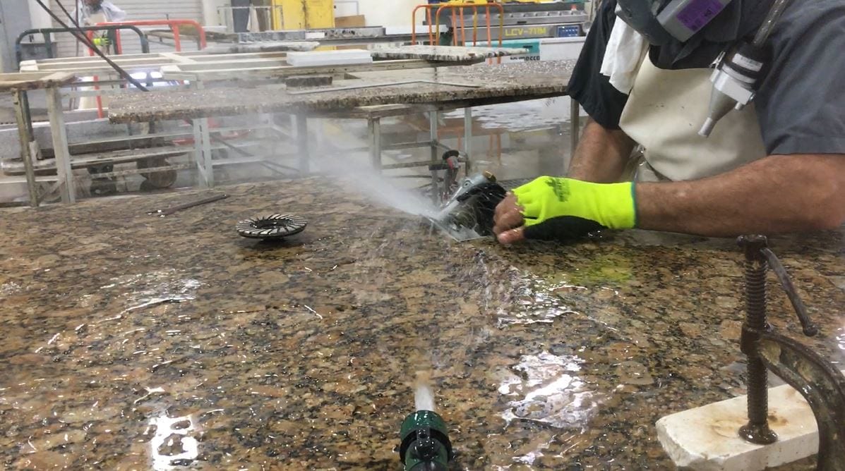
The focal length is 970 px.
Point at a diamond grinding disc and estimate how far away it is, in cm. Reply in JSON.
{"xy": [272, 226], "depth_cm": 146.2}
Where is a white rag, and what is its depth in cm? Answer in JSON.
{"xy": [623, 56], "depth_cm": 170.1}
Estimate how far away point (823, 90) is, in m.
1.362
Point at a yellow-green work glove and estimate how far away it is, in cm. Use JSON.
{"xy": [574, 208], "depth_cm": 146.3}
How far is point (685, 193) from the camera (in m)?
1.455
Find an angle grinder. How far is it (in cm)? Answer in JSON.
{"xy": [471, 208], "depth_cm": 155.0}
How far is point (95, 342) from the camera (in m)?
1.173
